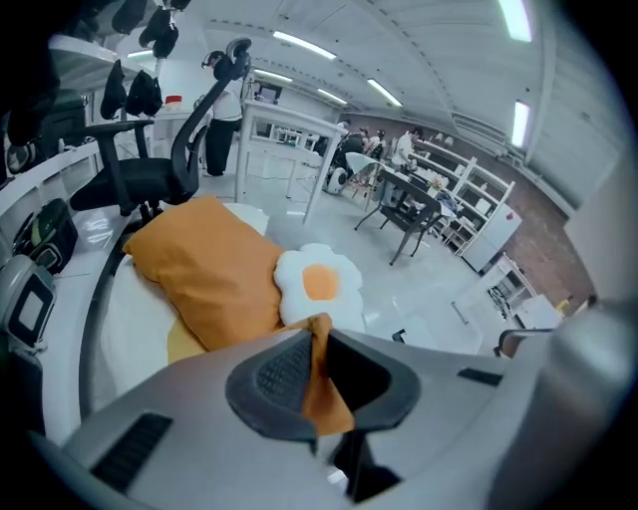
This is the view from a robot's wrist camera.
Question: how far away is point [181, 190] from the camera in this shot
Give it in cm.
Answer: 48.8 cm, roughly.

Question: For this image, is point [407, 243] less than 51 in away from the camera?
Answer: no

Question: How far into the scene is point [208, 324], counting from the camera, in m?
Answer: It's about 0.289 m away.

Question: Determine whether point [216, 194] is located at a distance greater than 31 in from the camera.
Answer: yes

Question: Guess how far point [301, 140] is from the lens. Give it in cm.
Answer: Point [301, 140] sits about 129.4 cm away.

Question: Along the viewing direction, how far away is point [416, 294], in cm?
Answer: It's roughly 113.2 cm from the lens.

